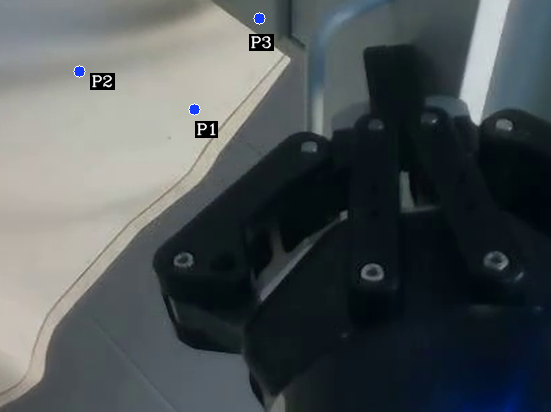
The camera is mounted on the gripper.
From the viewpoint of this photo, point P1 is sixty-five centimetres away.
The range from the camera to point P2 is fifty-four centimetres.
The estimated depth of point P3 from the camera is fifty-one centimetres.
